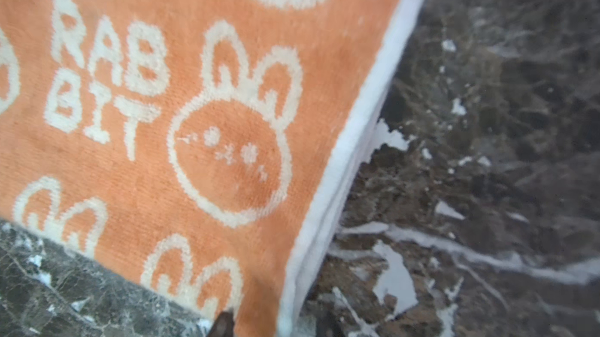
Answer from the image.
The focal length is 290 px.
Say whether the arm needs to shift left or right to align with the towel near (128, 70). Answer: left
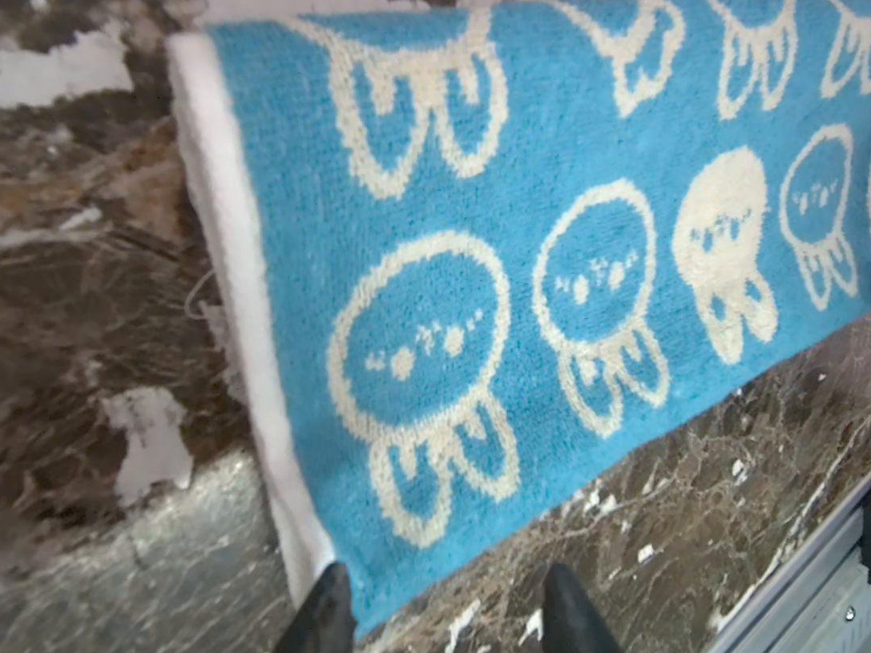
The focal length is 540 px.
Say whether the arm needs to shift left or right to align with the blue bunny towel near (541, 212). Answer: right
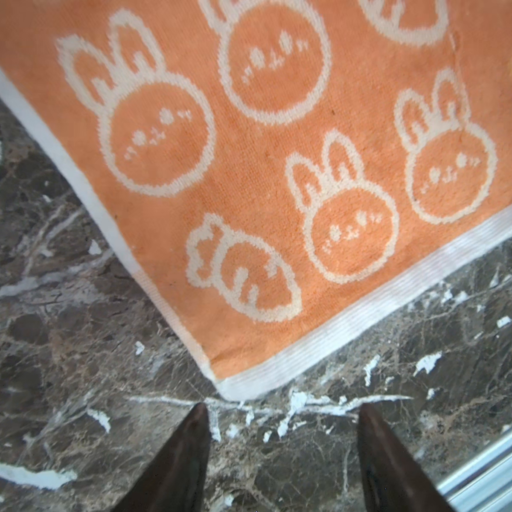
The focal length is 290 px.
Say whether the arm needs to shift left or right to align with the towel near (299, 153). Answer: right
